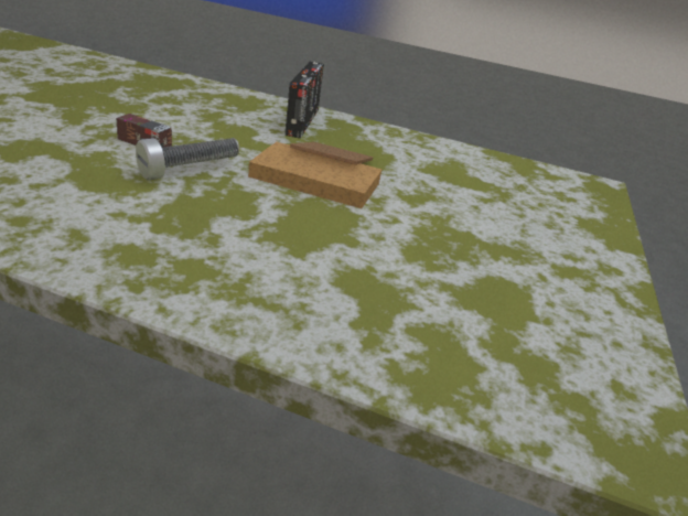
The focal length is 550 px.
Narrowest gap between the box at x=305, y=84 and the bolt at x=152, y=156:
0.11 meters
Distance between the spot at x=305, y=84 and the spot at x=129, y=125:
0.20 meters
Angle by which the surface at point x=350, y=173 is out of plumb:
90°
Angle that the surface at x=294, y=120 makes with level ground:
90°
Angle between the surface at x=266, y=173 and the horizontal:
89°
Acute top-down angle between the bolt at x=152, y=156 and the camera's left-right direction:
39°
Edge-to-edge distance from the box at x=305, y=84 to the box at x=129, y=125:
0.14 meters
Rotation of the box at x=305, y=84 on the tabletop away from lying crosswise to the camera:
82°
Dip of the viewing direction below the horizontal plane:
32°
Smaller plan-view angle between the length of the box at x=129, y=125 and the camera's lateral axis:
24°
